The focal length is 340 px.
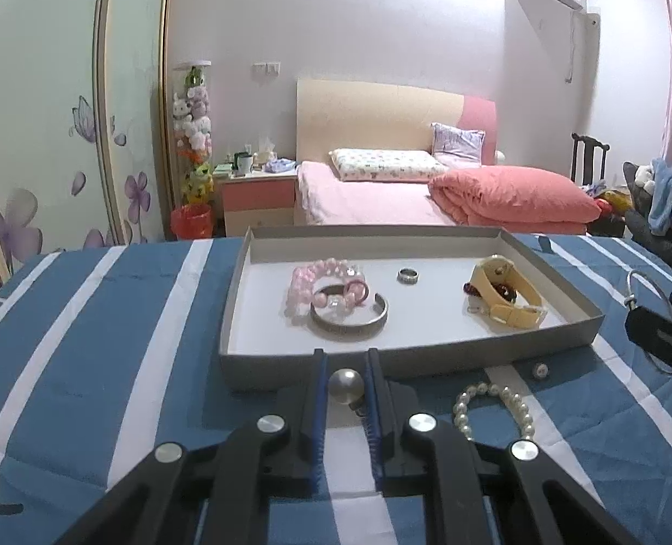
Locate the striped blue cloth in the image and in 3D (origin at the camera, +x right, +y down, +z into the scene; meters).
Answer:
(91, 359), at (-0.205, 0.071, 0.218)

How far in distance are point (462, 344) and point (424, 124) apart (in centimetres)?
223.9

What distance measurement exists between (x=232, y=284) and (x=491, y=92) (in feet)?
8.680

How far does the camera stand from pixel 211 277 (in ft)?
1.115

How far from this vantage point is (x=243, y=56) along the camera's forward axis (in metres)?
1.766

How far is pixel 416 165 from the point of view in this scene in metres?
1.851

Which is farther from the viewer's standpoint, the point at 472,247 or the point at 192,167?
the point at 192,167

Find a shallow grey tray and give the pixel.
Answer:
(555, 277)

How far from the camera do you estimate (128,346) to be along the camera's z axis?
23.8 cm

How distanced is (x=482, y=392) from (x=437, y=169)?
6.022 feet

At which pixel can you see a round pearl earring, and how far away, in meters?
[346,386], 0.113 meters

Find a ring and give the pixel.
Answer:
(407, 275)

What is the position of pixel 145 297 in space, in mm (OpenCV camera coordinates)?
(-194, 24, 301)

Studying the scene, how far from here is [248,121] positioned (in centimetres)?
198.5

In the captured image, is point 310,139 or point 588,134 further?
point 588,134

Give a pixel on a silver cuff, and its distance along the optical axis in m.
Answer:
(349, 316), 0.287 m

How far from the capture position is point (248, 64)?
5.915 ft

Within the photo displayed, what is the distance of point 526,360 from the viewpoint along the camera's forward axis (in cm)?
24.0

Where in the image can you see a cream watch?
[508,291]

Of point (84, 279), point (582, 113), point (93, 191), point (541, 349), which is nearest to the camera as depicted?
point (541, 349)

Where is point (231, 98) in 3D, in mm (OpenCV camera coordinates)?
(-683, -1129, 1888)

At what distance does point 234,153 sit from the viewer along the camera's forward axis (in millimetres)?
2068

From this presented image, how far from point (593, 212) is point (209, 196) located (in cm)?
212.8
